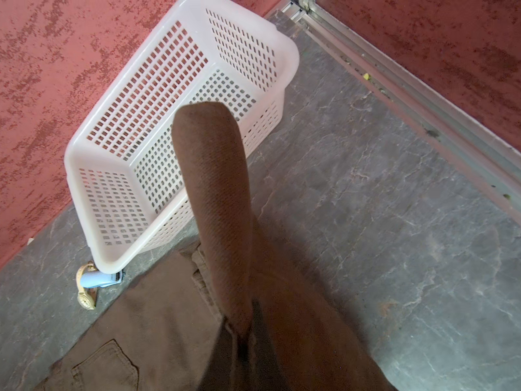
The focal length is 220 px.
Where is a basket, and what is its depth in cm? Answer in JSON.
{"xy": [214, 53], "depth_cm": 40.1}
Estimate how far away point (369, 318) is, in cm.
23.6
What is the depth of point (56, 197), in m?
0.53
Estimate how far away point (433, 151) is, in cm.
24.8
